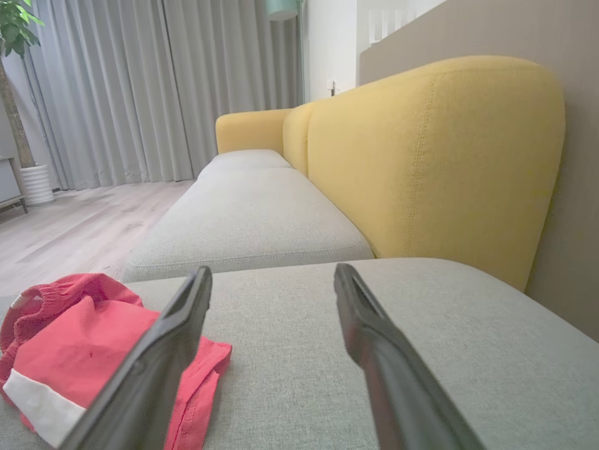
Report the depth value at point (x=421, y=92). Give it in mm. 585 millimeters
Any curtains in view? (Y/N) Y
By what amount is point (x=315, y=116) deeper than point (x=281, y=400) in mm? 1246 millimeters
